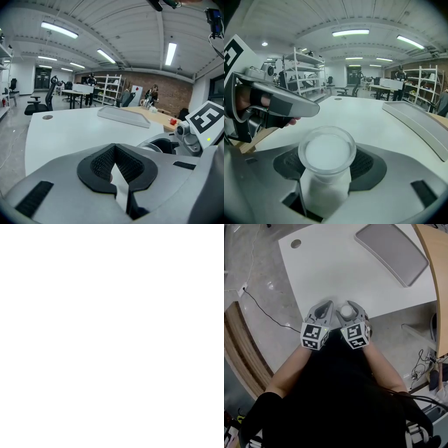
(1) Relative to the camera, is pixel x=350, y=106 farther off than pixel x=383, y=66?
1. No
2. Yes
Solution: 1
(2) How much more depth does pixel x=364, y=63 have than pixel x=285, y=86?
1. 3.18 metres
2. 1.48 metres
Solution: 1
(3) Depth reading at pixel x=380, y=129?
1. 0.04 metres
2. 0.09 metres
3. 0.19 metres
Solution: 3
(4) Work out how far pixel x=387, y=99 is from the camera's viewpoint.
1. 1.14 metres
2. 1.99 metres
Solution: 2
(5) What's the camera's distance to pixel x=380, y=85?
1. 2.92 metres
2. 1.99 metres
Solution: 2
